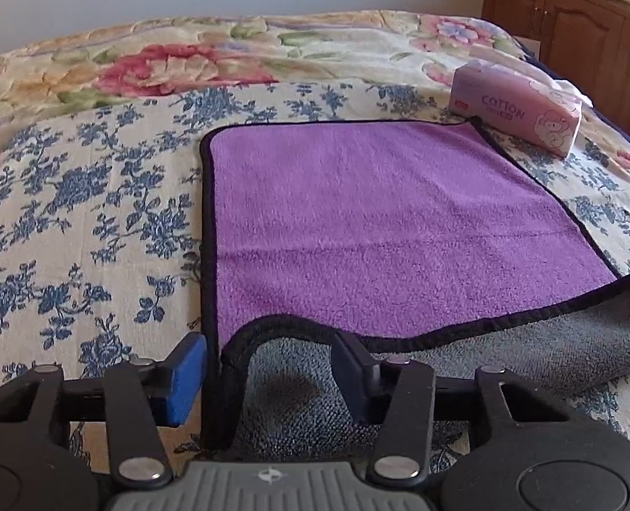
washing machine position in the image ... can't see any washing machine
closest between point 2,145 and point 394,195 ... point 394,195
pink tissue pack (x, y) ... 518,116
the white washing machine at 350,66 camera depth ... not visible
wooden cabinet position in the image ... 612,37
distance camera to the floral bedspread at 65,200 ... 11 inches
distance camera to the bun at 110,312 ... no bun in this image
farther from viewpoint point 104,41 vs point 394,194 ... point 104,41
